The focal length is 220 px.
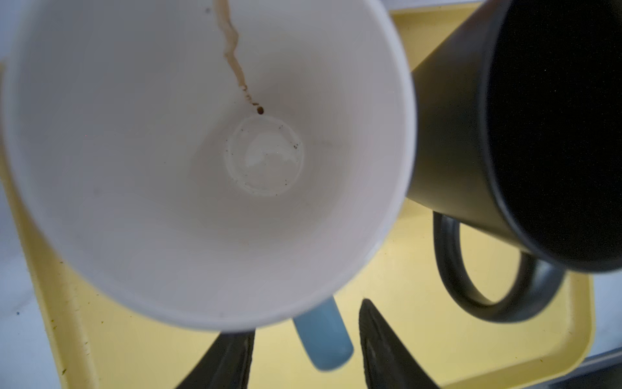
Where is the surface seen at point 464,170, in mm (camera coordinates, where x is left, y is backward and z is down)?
(-46, -64, -5)

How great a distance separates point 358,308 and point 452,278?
0.074m

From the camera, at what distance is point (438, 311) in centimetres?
17.3

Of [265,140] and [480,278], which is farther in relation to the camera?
[480,278]

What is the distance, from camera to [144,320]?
147 millimetres

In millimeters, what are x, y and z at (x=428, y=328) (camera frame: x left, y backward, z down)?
(-95, -173, 103)

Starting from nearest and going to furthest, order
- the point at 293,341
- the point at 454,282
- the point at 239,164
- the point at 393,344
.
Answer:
the point at 393,344
the point at 454,282
the point at 239,164
the point at 293,341

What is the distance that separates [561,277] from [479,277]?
118 mm

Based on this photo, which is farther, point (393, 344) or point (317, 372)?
point (317, 372)

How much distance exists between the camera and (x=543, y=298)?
0.078m

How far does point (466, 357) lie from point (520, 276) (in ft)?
0.488

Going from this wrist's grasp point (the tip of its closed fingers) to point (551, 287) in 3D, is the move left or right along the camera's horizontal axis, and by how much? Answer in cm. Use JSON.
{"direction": "right", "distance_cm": 8.7}

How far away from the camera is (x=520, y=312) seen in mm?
83

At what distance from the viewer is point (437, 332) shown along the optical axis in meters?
0.174

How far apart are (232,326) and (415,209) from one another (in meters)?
0.152

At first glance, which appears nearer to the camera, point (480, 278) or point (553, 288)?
point (553, 288)

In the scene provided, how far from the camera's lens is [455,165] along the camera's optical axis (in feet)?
0.221

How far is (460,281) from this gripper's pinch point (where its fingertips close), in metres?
0.083

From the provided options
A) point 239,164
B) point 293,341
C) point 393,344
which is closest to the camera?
point 393,344

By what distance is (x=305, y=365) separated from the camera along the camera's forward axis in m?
0.164

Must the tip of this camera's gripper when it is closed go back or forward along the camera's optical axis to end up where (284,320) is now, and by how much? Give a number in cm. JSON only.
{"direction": "back", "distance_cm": 4.3}

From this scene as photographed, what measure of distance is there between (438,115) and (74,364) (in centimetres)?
23.9

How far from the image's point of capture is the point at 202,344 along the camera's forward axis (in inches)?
6.03

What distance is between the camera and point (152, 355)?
0.150 metres

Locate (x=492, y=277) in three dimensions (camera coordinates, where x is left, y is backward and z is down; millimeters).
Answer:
(-149, -176, 67)

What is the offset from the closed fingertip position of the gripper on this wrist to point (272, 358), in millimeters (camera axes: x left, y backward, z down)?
(25, -66, 65)

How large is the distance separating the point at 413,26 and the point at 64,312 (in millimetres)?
287
